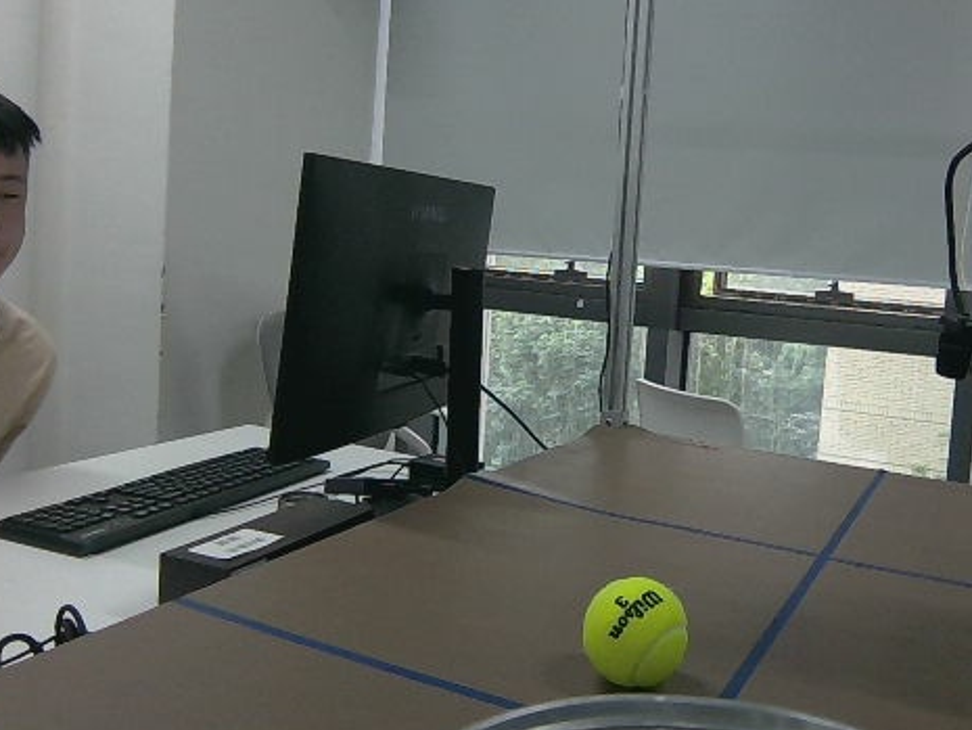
Quick check: the ball located at (636, 630) wider than 3.7 cm? Return JSON.
Answer: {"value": true}
